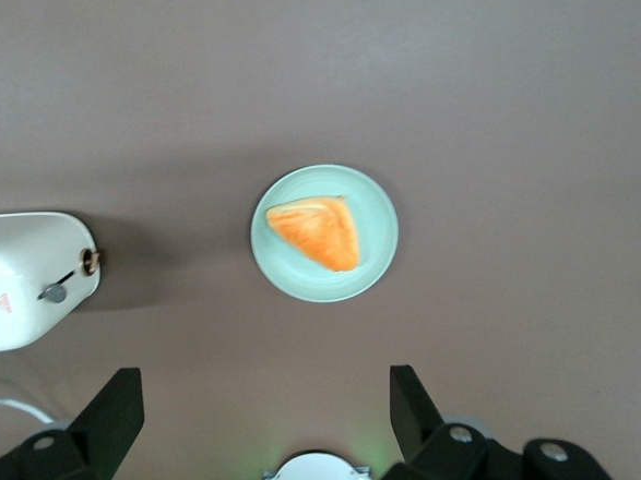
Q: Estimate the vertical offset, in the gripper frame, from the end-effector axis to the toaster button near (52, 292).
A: 7.3 cm down
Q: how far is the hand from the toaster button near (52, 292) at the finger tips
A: 42.3 cm
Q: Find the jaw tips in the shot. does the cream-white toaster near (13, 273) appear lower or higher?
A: higher
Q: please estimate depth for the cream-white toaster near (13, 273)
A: 45.8 cm
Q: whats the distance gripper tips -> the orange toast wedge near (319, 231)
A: 40.5 cm
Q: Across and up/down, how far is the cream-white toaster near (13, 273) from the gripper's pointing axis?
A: 30.2 cm left, then 4.5 cm down
